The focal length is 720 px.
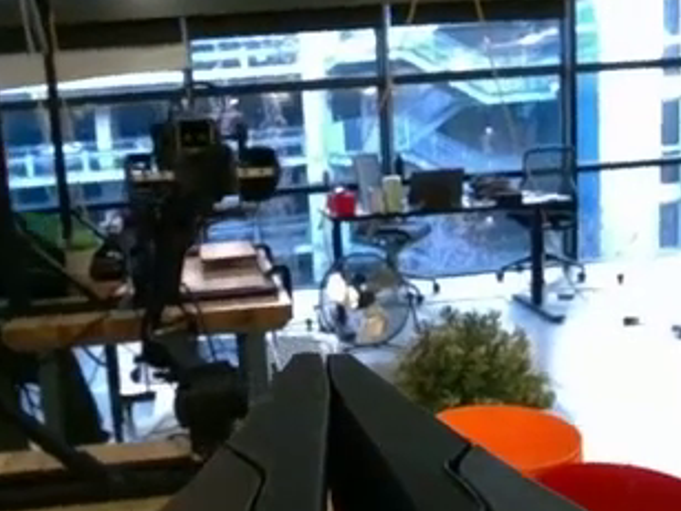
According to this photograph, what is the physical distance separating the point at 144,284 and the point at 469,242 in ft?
14.089

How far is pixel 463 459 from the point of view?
7.3 cm

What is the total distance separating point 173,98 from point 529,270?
281.7 cm

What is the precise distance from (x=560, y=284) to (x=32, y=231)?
409.9cm

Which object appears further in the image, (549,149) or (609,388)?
(549,149)

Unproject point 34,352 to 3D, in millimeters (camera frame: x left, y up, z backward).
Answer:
(825, -262, -1869)

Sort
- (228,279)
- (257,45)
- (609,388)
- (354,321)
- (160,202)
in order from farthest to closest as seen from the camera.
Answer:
(257,45) > (354,321) > (609,388) > (228,279) > (160,202)

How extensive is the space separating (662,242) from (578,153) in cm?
91.7

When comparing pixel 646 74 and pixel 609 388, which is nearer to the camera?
pixel 609 388

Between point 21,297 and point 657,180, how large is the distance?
4.771m

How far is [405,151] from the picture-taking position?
17.049 ft

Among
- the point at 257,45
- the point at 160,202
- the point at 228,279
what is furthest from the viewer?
the point at 257,45

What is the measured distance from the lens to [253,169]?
85.6 centimetres

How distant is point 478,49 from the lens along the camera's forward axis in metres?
5.193

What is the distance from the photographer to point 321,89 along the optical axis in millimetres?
5075

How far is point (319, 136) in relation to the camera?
510.2cm

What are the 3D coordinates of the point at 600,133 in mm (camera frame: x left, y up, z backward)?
(-1842, 868, -5359)

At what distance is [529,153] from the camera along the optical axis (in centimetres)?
531.4

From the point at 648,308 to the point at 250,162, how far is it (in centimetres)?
469.9

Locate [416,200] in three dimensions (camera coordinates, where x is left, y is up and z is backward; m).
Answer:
(-0.489, 0.362, -4.823)

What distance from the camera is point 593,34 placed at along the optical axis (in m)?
5.278

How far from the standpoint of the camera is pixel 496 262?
5285 mm

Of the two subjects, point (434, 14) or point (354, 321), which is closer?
point (354, 321)
